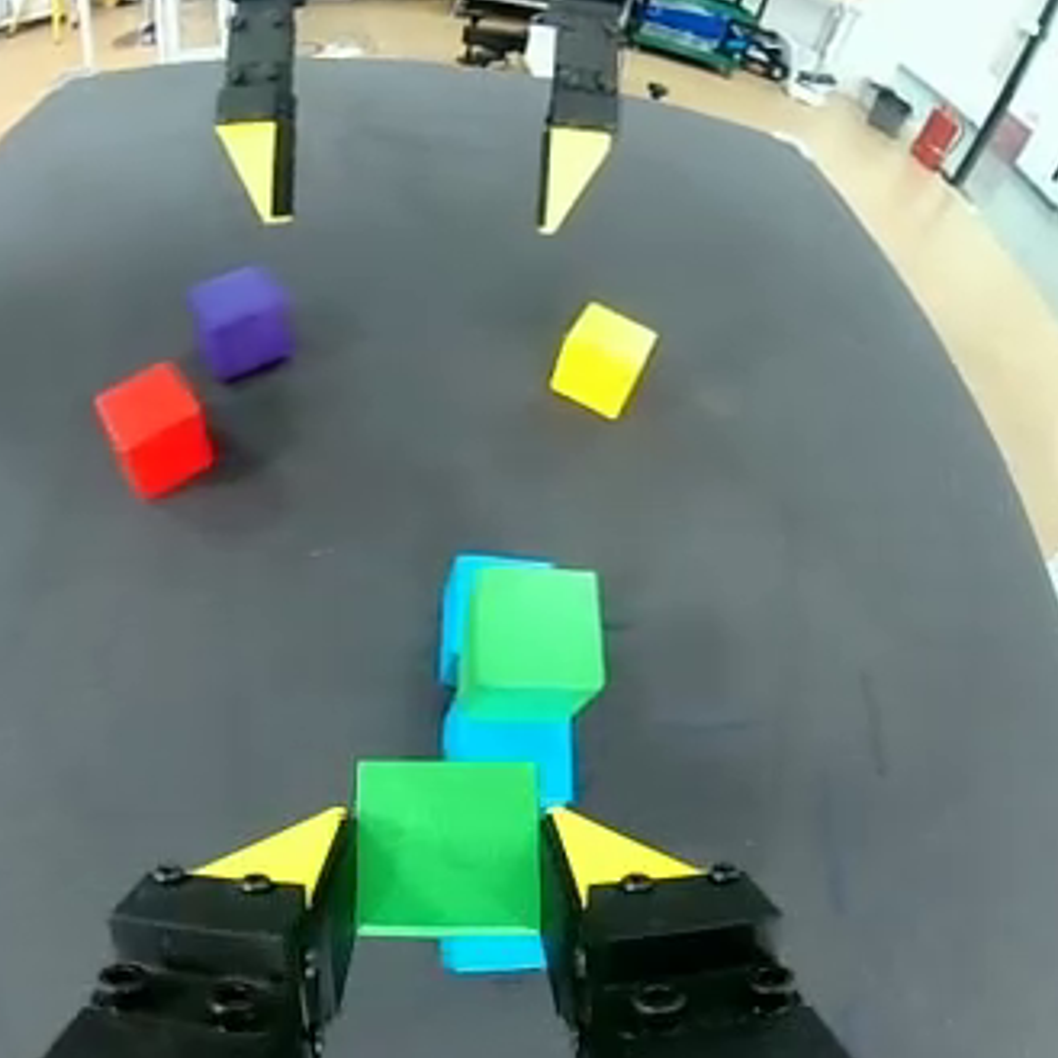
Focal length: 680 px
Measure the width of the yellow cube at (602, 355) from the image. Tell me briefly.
0.033 m or so.
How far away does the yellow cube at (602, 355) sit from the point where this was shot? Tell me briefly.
The camera is 0.251 m from the yellow cube at (602, 355).
